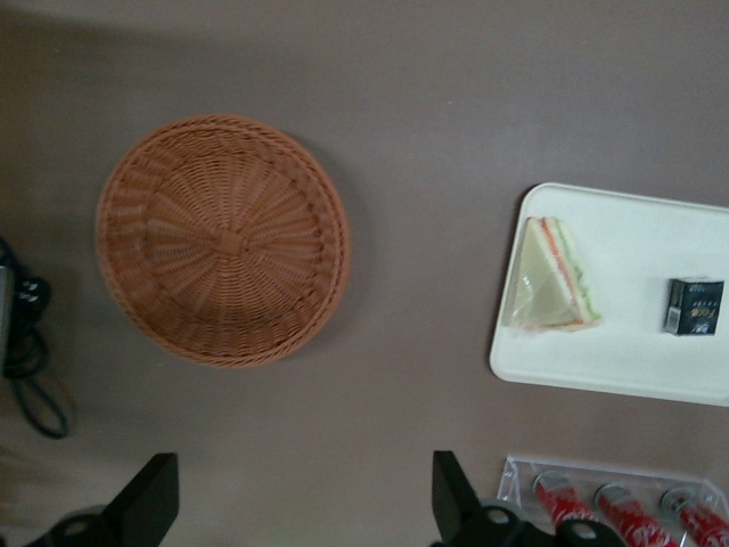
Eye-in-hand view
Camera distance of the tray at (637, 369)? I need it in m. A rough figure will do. The camera is 0.61 metres from the tray at (637, 369).
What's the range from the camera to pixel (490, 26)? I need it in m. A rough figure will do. 0.51 metres from the camera.
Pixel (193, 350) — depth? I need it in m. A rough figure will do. Around 0.54 metres.
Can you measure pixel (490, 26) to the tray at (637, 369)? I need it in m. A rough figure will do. That's roughly 0.49 metres.
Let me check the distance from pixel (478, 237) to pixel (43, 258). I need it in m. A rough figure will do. Around 0.56 metres, point to point.
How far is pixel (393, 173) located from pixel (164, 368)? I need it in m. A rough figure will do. About 0.40 metres apart.
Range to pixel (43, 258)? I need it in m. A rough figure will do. About 0.56 metres.
